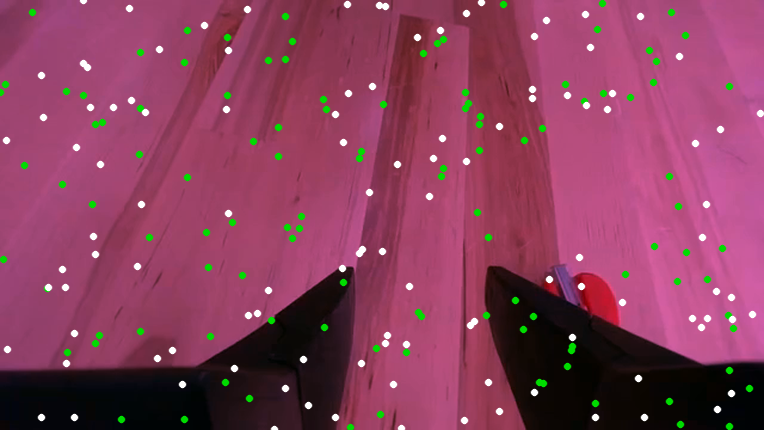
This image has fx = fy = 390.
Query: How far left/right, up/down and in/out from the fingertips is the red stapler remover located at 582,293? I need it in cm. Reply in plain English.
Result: About 6.4 centimeters right, 2.5 centimeters down and 3.3 centimeters forward.
